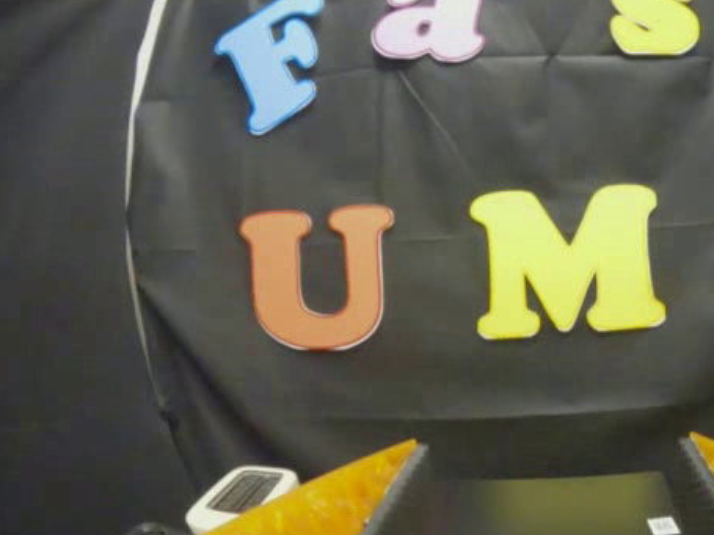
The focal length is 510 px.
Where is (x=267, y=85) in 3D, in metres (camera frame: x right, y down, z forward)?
(-0.242, -0.472, 1.142)

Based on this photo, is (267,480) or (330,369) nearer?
(267,480)

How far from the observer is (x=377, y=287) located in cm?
98.1

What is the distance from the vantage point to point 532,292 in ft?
2.928

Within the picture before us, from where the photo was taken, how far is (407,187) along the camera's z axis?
99.5 centimetres

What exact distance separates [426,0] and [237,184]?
639mm

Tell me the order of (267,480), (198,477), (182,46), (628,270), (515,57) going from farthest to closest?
(182,46), (198,477), (515,57), (628,270), (267,480)

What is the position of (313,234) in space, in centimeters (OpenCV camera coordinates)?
(-9.2, -7.4, 104.4)

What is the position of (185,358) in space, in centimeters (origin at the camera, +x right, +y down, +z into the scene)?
(-39.8, 22.0, 109.7)

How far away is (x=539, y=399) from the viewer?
2.783ft

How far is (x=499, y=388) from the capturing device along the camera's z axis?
2.877 feet

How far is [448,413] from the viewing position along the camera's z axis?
0.900 metres

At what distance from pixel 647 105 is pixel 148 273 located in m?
1.145

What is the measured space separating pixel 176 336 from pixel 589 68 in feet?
3.569

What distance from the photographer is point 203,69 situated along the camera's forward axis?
1.208 m

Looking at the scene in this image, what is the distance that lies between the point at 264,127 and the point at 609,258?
80.6 cm

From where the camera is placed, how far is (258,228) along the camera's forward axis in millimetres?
1082

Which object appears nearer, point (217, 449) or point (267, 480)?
point (267, 480)

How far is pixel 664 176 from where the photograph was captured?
2.751 feet

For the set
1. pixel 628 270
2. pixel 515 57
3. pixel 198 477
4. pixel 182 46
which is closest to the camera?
pixel 628 270

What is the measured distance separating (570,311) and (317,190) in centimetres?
57.2

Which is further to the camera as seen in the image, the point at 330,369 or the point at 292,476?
the point at 330,369

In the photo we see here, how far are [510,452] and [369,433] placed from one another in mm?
268
